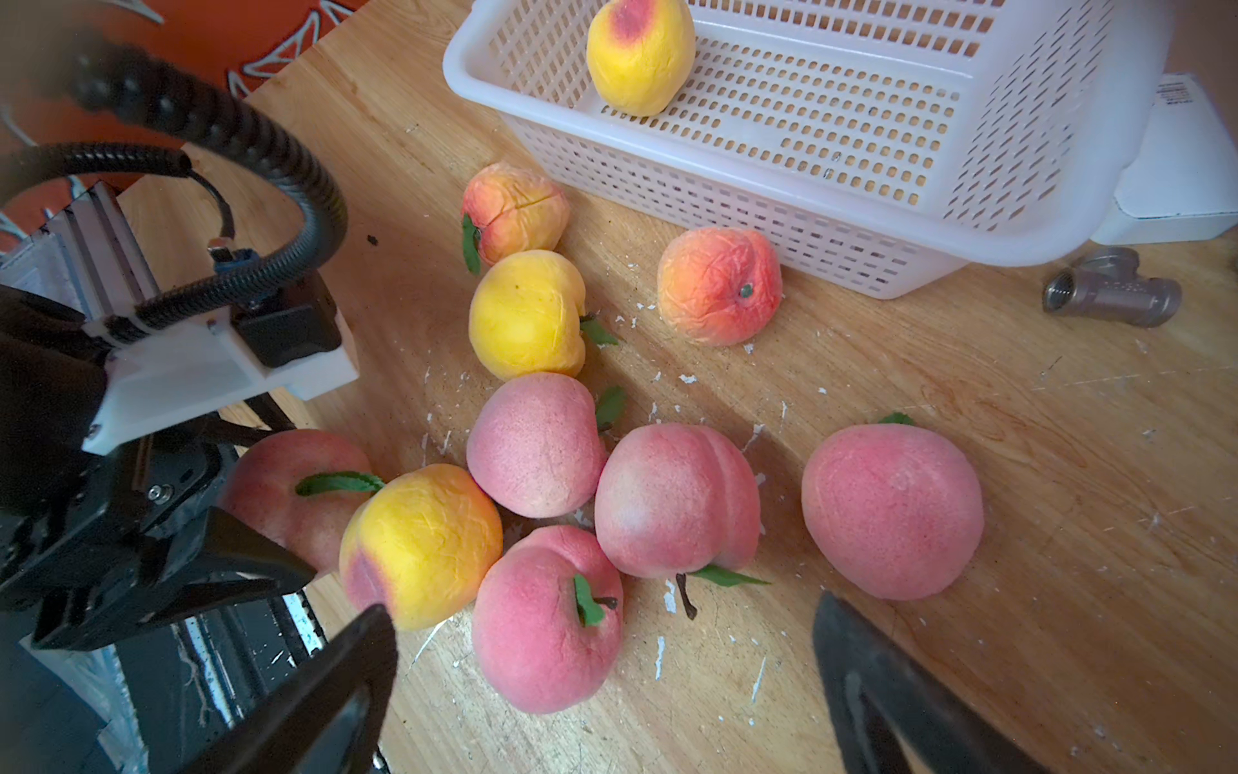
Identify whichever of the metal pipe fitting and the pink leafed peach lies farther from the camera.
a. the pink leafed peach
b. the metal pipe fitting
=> b
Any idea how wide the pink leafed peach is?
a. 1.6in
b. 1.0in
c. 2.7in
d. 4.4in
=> c
